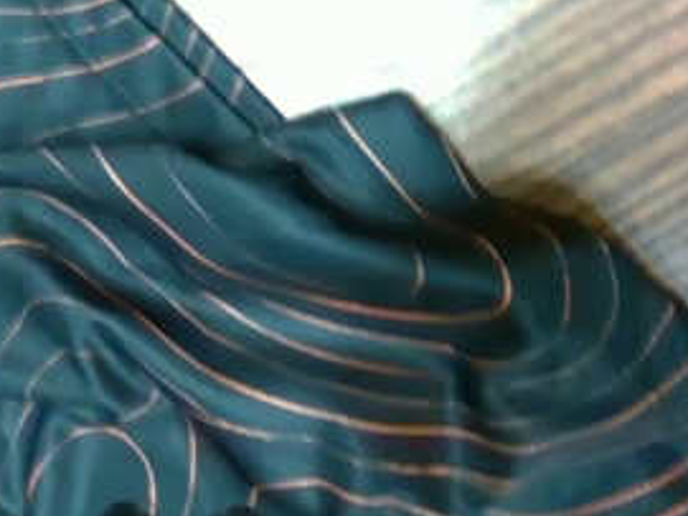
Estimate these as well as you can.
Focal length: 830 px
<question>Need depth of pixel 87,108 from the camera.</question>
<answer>~8.3 inches</answer>
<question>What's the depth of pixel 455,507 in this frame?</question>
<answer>~8.8 inches</answer>
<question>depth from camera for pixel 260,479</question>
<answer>~9.1 inches</answer>
